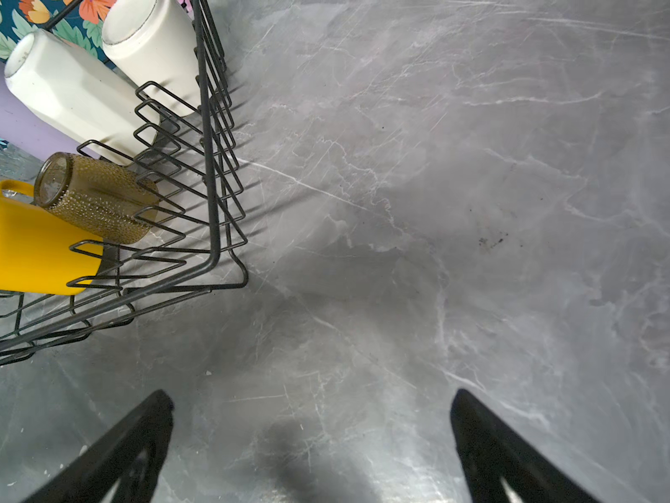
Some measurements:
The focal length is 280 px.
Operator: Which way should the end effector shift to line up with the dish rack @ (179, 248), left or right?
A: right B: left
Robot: B
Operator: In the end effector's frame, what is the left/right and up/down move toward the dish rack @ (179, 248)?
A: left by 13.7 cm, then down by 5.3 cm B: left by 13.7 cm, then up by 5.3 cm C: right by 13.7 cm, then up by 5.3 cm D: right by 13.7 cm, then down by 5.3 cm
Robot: A
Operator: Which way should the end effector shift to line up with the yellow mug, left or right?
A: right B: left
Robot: B
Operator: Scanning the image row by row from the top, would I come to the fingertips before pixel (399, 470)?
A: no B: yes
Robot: B
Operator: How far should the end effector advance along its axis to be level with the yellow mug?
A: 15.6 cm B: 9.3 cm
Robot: A
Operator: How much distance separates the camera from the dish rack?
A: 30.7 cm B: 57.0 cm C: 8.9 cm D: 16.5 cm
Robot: A
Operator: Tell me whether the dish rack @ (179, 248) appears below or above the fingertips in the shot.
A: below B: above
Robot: B
